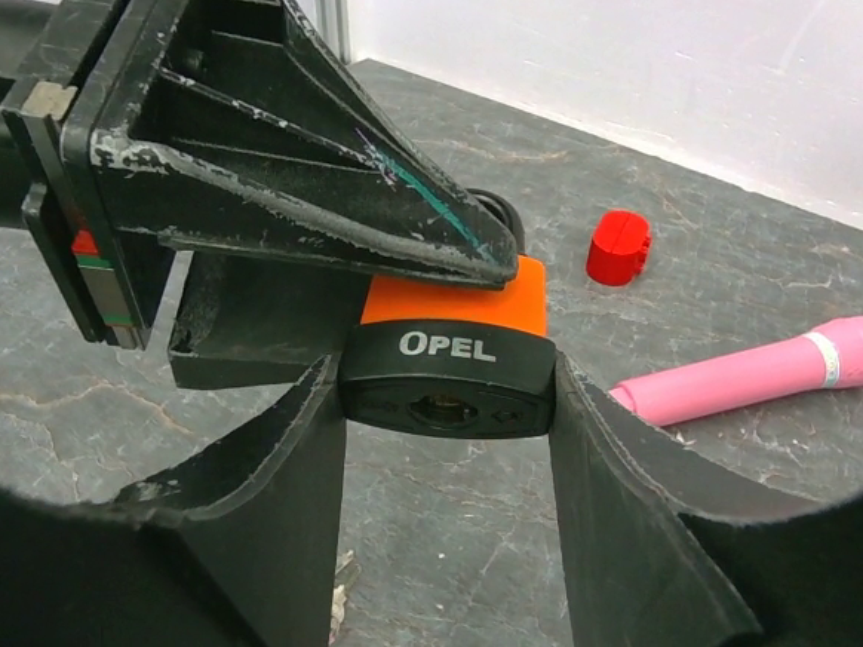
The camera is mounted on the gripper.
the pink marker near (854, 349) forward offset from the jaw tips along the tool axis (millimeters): 148
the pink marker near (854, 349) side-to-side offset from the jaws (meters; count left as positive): -0.253
